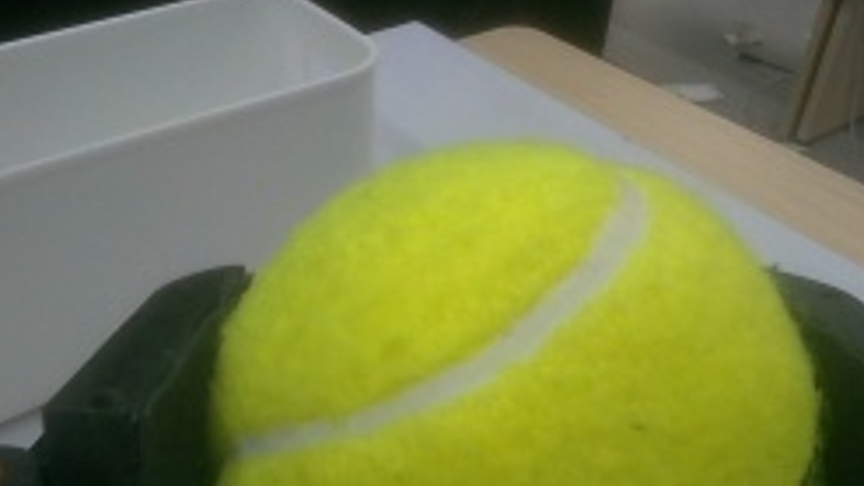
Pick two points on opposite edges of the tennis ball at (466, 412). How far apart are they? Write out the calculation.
True size ≈ 6.0 cm
Edges: (218, 412), (816, 412)
Apparent size = 816 − 218 = 598 px
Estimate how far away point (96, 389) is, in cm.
6.9
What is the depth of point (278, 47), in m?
0.337
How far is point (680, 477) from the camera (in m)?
0.065
